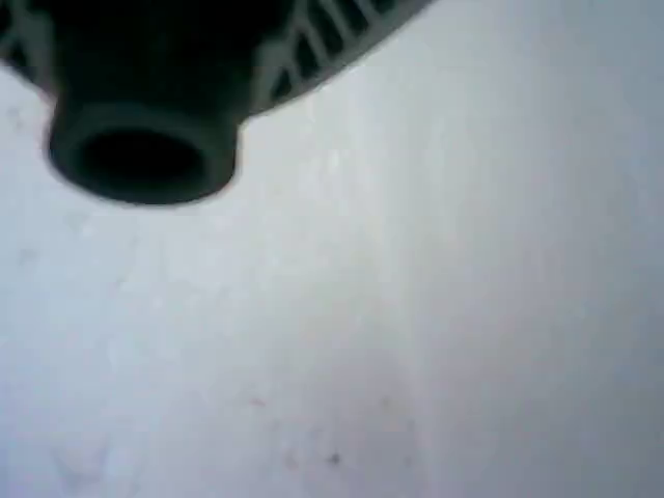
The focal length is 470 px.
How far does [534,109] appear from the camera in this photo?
9.13 inches

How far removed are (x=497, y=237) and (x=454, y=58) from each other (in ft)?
0.30

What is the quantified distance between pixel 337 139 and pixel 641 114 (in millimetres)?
148

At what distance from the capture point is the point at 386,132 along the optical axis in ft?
0.78

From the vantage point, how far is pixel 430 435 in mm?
251

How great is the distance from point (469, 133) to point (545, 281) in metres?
0.08

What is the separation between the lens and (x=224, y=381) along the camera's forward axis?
0.26 meters

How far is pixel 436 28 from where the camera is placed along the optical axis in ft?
0.76

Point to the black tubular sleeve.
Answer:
(140, 156)

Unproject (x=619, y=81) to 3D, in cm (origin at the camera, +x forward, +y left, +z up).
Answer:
(22.8, -14.2, 7.7)

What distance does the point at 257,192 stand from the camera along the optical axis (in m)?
0.24

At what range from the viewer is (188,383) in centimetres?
25.6

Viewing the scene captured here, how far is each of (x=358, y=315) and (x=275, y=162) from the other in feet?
0.30

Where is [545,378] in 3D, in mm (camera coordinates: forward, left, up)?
(244, -113, -70)

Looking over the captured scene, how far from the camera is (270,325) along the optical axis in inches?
9.87
